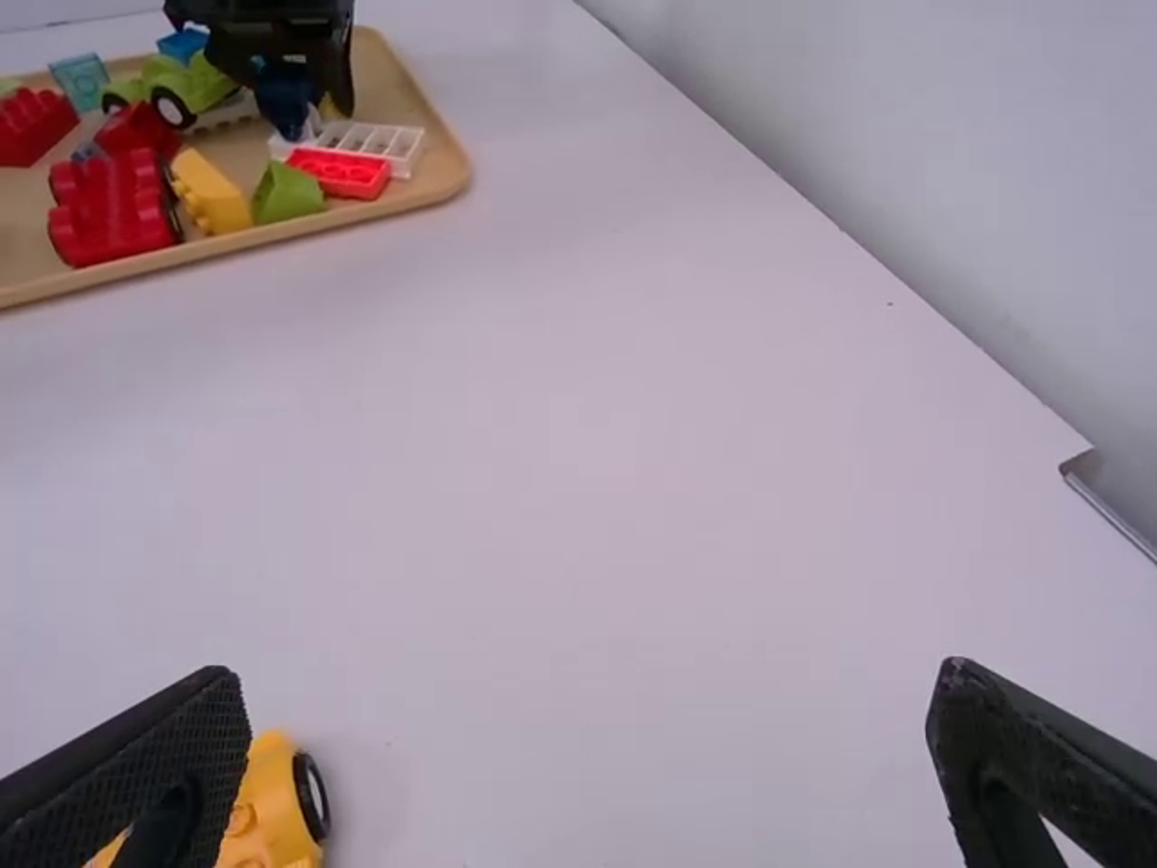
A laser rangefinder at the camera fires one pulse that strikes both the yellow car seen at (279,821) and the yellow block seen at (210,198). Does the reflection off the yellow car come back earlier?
Yes
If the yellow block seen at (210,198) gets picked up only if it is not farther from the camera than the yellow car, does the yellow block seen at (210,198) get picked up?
No
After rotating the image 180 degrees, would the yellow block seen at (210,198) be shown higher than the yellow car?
No
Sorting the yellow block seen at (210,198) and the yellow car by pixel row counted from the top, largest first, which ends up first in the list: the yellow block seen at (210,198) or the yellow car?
The yellow car
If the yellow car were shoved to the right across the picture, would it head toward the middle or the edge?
The middle
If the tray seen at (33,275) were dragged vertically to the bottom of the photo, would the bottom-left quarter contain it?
Yes
